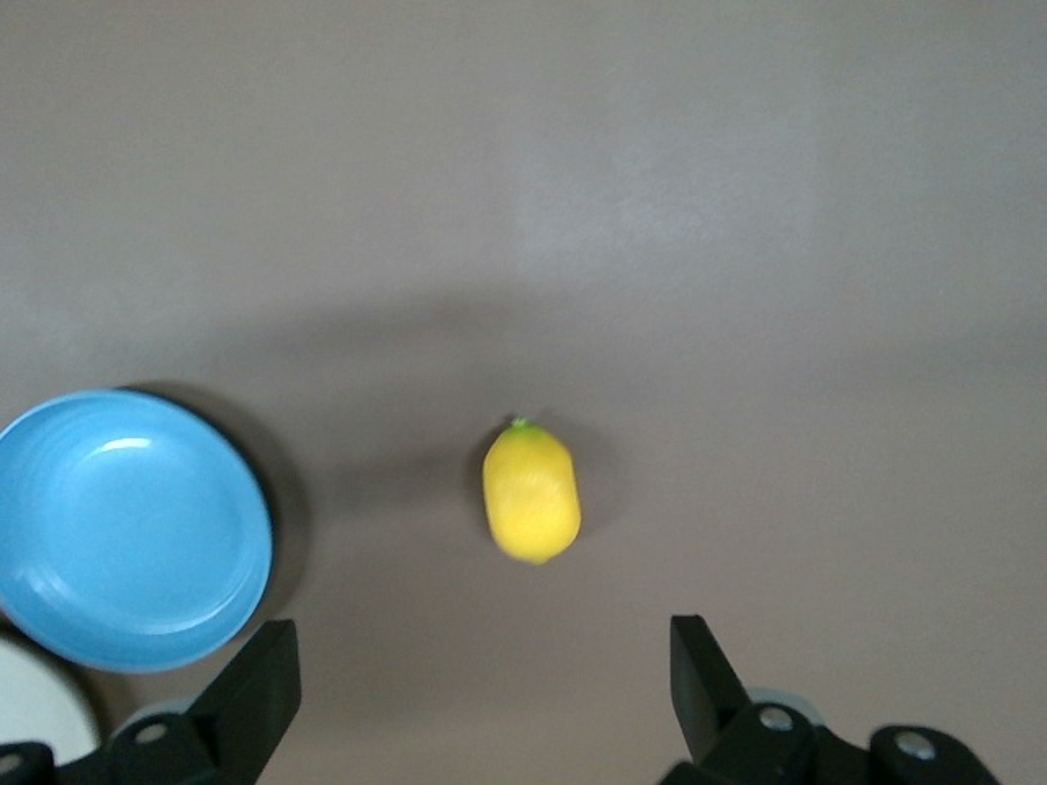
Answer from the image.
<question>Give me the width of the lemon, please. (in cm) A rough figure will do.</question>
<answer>6 cm</answer>
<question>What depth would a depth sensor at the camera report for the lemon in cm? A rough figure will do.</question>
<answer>38 cm</answer>
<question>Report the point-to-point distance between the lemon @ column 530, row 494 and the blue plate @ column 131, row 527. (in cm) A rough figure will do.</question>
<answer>28 cm</answer>
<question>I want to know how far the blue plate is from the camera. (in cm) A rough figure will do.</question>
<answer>44 cm</answer>
